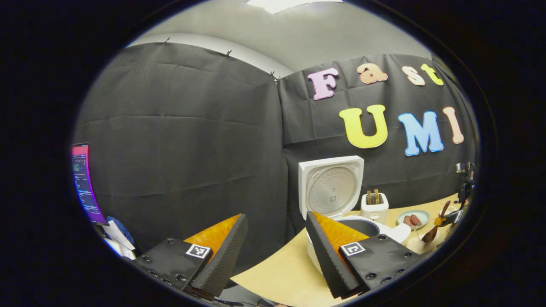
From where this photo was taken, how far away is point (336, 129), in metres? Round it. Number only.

0.90

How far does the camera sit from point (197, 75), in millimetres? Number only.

638

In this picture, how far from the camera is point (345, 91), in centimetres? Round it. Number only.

84

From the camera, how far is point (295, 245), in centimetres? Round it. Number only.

50

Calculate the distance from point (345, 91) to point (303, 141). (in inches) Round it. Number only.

23

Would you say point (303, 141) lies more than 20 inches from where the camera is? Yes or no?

yes

